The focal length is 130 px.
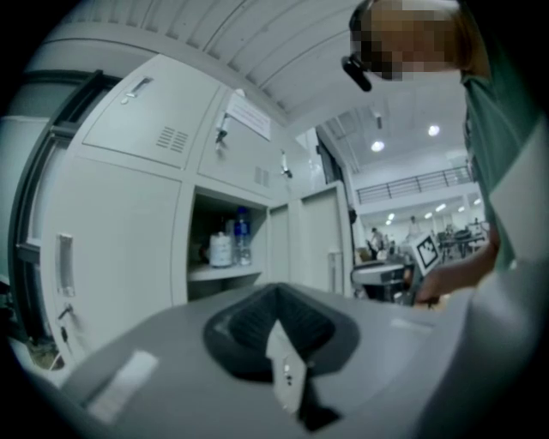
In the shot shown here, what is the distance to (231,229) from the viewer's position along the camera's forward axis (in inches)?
19.44

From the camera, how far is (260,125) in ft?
1.546

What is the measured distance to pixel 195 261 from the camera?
1.471 ft

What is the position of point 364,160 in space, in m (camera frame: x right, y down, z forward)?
(4.239, -2.863, 5.188)

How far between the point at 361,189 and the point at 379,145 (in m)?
2.149

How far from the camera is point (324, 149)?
412.6cm

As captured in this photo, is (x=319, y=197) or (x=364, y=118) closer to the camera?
(x=319, y=197)

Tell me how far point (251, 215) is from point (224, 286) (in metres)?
0.407

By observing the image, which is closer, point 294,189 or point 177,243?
point 177,243

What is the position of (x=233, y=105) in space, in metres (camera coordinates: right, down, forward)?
(-0.160, -0.433, 0.377)

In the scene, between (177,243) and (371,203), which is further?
(371,203)

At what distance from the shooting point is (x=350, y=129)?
11.986ft

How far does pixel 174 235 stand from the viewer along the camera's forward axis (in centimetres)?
22.2

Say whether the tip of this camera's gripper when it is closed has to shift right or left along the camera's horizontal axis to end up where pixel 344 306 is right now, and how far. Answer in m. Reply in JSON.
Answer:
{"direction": "right", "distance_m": 0.029}

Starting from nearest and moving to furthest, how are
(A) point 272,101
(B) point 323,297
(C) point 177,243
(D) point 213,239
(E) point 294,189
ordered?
(B) point 323,297 → (C) point 177,243 → (D) point 213,239 → (E) point 294,189 → (A) point 272,101

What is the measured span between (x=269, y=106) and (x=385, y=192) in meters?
6.154

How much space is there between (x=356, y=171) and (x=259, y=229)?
284.64 inches

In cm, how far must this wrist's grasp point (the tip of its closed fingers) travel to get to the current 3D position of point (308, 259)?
23.8

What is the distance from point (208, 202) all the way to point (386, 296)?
0.567 meters

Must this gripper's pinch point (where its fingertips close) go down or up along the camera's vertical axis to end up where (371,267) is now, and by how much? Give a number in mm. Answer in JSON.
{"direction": "down", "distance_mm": 45}

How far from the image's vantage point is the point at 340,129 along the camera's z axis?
3724 millimetres

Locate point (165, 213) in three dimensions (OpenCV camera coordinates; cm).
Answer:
(-22.4, -1.3, 21.3)

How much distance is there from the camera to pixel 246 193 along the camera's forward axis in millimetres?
378

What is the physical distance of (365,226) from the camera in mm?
5552

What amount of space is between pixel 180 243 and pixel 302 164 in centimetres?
68.6

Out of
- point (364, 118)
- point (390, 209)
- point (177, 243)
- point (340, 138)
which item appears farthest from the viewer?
point (390, 209)

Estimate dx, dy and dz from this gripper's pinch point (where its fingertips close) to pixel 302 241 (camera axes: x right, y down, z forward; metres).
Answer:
(0.061, 0.003, 0.227)
